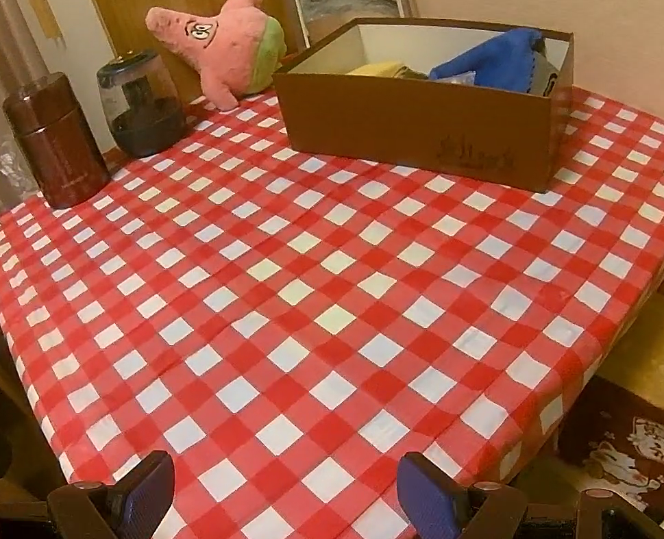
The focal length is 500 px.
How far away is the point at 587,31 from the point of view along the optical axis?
65.0cm

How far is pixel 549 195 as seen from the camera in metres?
0.525

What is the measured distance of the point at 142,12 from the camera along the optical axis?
29.94 inches

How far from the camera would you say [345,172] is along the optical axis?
0.621 meters

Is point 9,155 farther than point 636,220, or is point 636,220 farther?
point 9,155

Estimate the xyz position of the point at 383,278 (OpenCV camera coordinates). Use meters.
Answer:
(0.048, 0.008, 0.472)

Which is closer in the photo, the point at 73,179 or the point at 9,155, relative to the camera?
the point at 73,179

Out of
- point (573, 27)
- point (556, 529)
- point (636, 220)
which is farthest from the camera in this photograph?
point (573, 27)

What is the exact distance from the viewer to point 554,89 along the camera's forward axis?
1.556ft

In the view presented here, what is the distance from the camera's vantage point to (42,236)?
2.150ft

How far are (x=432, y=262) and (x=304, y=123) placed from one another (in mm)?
271

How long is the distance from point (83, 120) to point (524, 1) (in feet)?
2.325

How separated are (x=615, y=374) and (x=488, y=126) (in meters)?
0.342

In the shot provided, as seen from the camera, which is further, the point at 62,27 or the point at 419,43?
the point at 62,27

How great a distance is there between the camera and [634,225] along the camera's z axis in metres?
0.468

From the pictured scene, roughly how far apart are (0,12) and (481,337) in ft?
5.263

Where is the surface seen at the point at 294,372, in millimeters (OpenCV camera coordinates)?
(-30, 83, 406)

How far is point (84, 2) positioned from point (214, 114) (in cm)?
32.1

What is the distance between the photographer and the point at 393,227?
526mm

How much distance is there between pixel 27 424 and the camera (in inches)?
51.37

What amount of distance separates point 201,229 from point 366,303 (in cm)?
23.8

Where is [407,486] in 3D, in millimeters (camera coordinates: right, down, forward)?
(20, 55, 121)

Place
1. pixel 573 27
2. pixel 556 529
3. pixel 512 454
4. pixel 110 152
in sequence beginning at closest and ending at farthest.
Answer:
pixel 556 529 < pixel 512 454 < pixel 573 27 < pixel 110 152
